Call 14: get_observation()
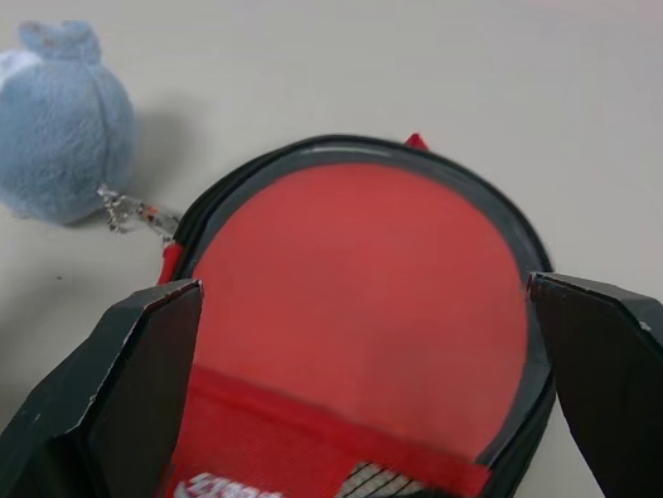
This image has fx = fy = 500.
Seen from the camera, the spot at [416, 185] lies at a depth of 258 mm.
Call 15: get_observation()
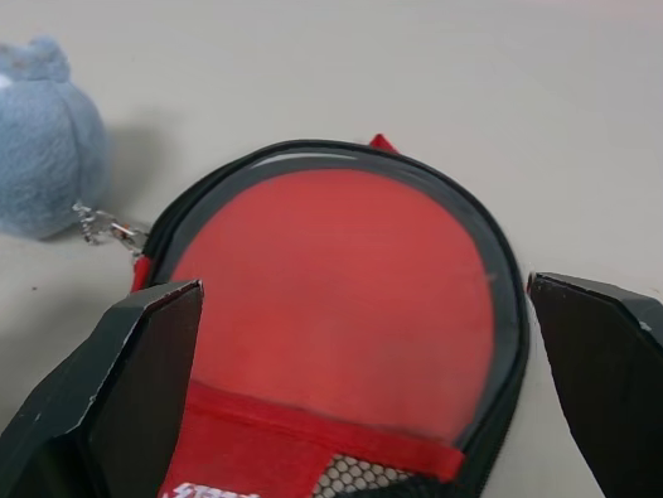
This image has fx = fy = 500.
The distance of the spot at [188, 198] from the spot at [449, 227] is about 131 mm.
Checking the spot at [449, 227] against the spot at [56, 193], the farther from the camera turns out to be the spot at [449, 227].
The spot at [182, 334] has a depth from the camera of 89 mm.
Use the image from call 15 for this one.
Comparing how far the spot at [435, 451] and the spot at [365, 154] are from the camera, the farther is the spot at [365, 154].
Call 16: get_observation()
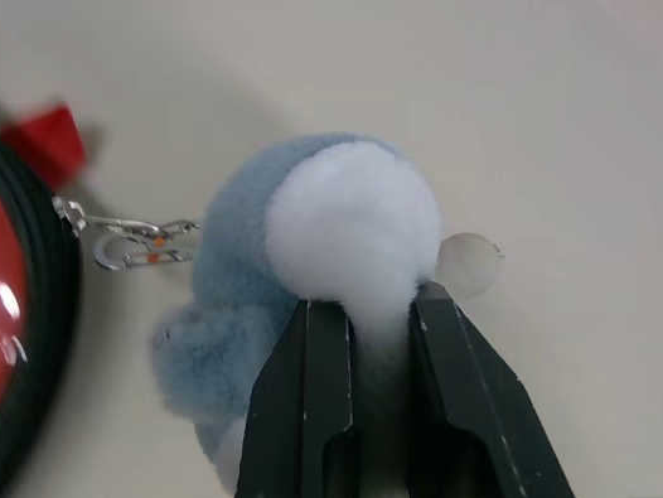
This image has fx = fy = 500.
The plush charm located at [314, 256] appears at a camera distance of 78 mm.
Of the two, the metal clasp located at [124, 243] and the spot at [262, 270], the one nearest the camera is the spot at [262, 270].
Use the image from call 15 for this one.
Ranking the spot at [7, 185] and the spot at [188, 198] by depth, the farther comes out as the spot at [188, 198].
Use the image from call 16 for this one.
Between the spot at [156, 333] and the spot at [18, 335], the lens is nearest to the spot at [156, 333].
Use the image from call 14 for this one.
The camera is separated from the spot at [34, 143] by 194 mm.
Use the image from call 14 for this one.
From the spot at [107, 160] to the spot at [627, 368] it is 209 mm.
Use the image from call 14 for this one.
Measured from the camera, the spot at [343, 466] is 180 mm away.
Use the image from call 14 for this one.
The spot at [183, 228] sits 227 mm from the camera.
